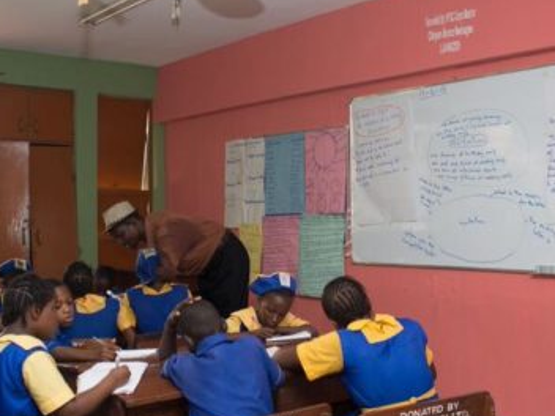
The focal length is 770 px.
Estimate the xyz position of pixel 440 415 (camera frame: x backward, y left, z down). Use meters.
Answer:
(-2.28, -0.49, 0.62)

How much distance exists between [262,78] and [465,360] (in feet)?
8.82

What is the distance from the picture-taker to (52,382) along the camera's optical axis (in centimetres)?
212

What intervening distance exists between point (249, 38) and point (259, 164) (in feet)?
3.31

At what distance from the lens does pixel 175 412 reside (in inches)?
98.6

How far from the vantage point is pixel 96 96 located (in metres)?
7.08

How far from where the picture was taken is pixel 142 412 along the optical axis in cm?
243

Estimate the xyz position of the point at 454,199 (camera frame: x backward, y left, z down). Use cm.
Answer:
(-456, -105, -5)

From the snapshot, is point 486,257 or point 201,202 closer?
point 486,257

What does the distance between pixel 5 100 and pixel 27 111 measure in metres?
0.20

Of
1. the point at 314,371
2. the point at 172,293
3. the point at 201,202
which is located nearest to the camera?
the point at 314,371

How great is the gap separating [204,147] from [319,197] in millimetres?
1671

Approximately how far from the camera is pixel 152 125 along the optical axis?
7.39 m

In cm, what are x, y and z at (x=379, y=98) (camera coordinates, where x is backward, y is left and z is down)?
(-507, -67, -72)

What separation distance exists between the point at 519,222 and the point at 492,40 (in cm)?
103

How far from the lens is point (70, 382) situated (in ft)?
8.74

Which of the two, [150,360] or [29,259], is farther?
[29,259]

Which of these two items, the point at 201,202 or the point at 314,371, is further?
the point at 201,202

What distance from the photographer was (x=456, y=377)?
4649 millimetres

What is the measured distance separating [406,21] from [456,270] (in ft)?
5.20

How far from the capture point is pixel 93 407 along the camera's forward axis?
2.20 meters

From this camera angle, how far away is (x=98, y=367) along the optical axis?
8.61 ft

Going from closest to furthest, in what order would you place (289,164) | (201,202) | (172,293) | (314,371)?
(314,371), (172,293), (289,164), (201,202)
